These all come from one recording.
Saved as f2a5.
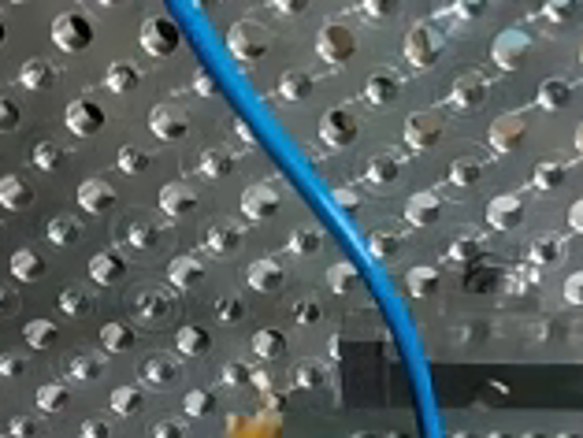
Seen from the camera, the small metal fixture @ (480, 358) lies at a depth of 12.9 cm.
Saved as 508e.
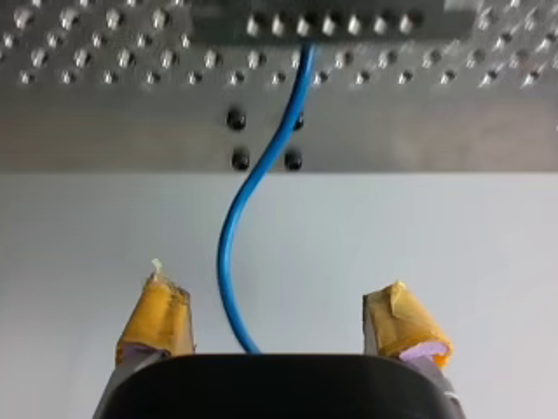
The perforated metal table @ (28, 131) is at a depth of 27.9 cm.
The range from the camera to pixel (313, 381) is 7.9 cm.
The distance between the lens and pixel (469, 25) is 23.4 cm.
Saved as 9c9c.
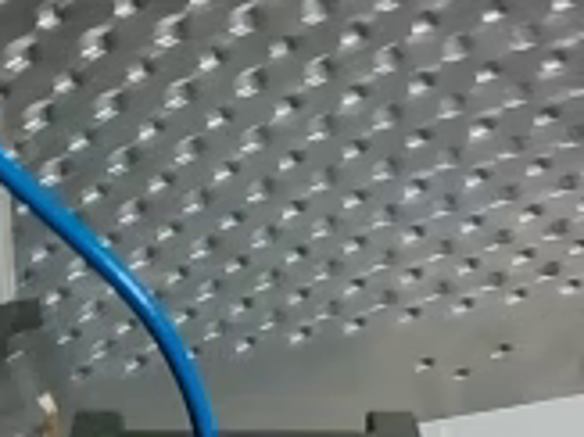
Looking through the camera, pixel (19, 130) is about 30.2 cm away.
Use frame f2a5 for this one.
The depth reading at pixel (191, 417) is 30.8 cm.
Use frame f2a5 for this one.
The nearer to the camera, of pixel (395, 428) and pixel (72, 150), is pixel (395, 428).
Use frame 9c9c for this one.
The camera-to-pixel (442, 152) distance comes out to 34.6 cm.
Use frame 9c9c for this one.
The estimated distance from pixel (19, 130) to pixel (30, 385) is 11.0 cm.
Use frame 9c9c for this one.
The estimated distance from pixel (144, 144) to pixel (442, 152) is 9.5 cm.
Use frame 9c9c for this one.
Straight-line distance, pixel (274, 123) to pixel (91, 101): 5.4 cm.
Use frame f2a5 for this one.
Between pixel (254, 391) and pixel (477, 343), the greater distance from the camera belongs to pixel (254, 391).
